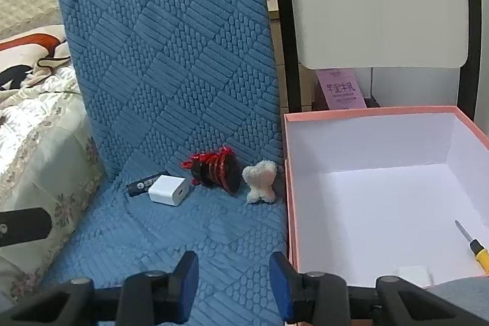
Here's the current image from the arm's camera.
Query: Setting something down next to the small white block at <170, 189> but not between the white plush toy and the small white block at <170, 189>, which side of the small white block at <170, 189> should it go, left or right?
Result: Left.
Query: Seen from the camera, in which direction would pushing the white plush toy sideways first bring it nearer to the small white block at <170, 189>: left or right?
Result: Left.
